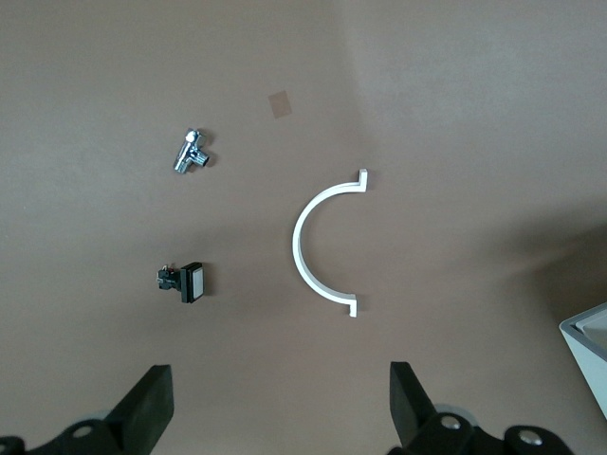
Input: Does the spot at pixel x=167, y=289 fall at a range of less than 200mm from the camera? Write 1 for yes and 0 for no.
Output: 0
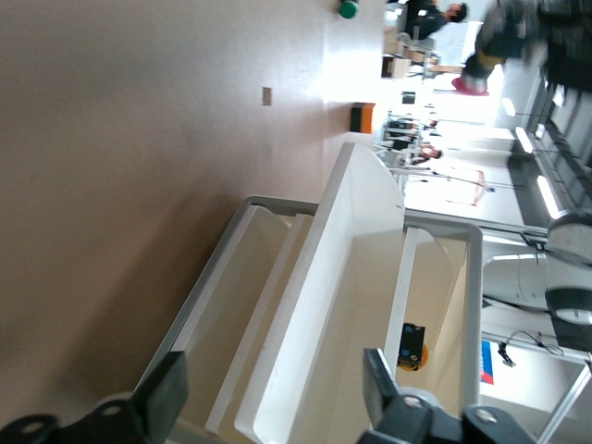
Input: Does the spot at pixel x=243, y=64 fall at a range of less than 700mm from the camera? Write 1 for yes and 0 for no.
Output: 1
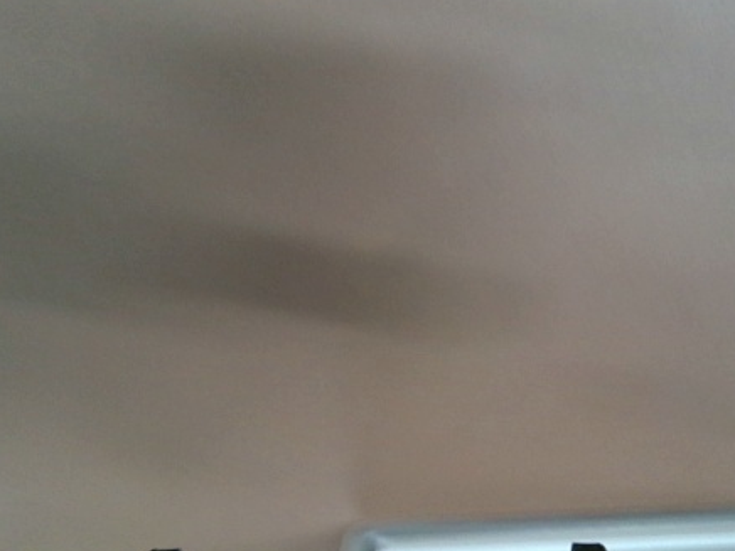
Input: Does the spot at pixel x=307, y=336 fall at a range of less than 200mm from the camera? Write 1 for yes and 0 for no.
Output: 0
